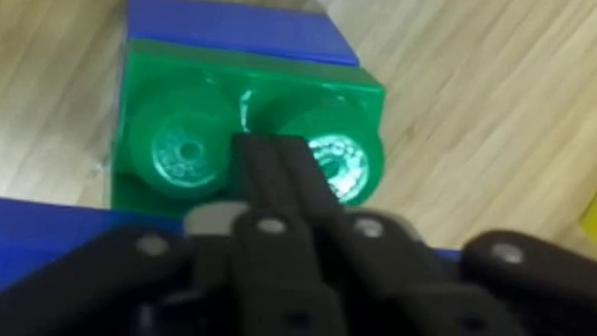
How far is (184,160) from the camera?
0.633 feet

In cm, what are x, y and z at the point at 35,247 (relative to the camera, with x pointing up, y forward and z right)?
(-1.7, 17.3, -5.5)

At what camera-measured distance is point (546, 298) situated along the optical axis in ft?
0.403

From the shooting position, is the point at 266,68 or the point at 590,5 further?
the point at 590,5

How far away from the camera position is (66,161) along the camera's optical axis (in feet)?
0.886

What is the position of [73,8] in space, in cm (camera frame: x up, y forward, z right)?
(4.8, 24.6, -6.8)

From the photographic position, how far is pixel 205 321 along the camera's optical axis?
12.6 centimetres

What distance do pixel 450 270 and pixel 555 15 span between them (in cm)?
17.3

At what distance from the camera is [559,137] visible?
0.993 ft

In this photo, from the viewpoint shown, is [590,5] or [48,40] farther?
[590,5]

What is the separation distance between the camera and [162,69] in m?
0.202

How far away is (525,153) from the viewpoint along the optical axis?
0.303 meters

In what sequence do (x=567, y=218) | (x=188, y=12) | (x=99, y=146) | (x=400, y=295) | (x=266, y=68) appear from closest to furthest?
1. (x=400, y=295)
2. (x=266, y=68)
3. (x=188, y=12)
4. (x=99, y=146)
5. (x=567, y=218)

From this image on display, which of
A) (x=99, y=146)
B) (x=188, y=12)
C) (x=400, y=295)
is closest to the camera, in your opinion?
(x=400, y=295)

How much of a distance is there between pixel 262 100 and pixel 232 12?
0.165ft

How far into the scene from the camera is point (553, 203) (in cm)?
31.5

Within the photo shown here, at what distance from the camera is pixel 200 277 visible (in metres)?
0.124

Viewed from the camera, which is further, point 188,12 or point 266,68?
point 188,12

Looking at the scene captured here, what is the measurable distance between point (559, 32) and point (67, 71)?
0.155 metres

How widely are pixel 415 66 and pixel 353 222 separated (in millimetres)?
153

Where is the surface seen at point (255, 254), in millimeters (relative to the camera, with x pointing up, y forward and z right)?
(-12, 121, -6)

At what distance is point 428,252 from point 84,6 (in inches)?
6.08
